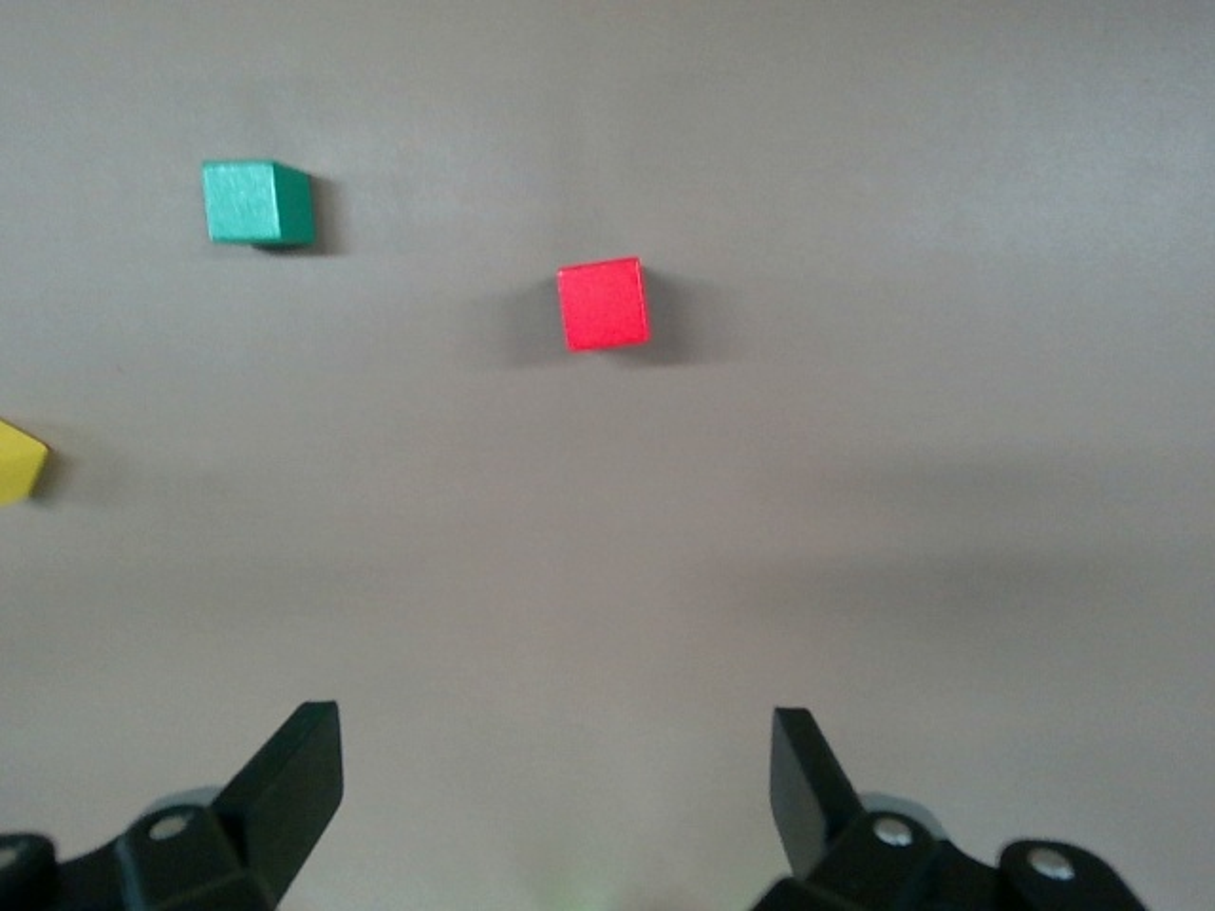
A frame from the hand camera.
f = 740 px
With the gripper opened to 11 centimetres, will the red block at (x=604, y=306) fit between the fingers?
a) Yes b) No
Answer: a)
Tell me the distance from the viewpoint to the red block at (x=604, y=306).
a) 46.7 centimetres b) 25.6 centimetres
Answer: a)
